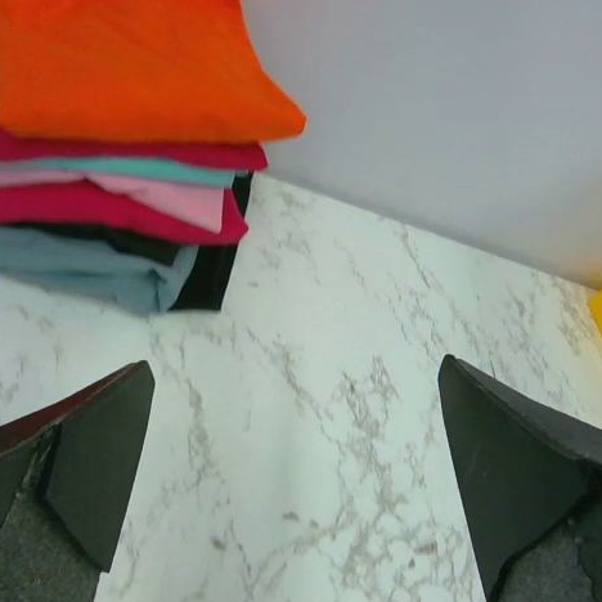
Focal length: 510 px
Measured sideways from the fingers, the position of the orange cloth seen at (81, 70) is 14 cm left.
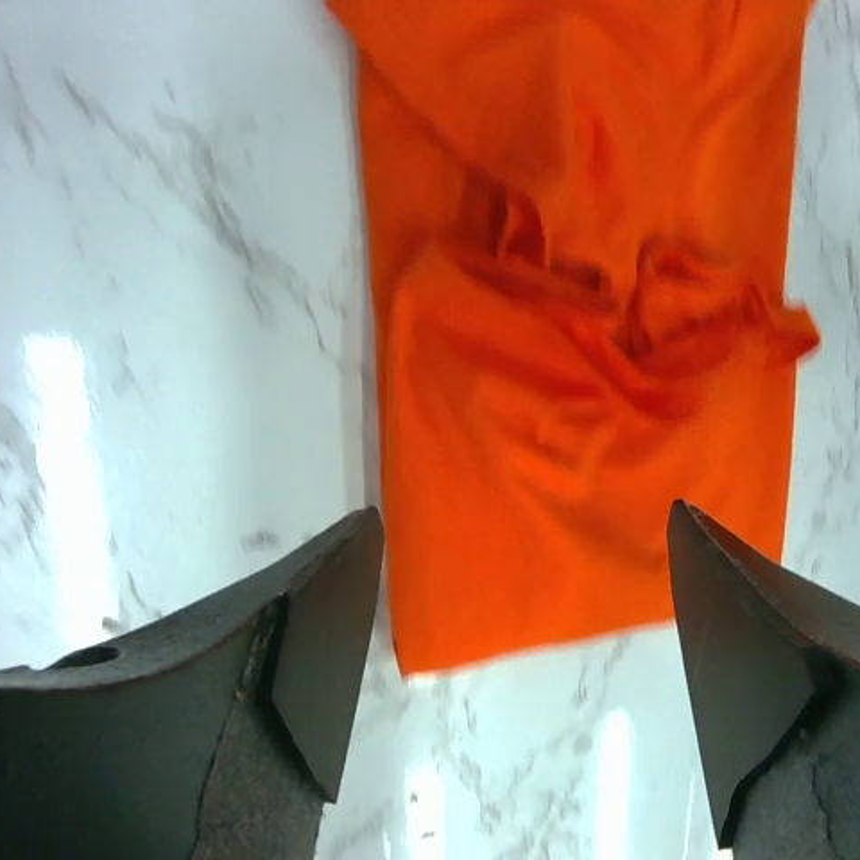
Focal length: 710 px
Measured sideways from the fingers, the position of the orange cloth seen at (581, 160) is 2 cm right.
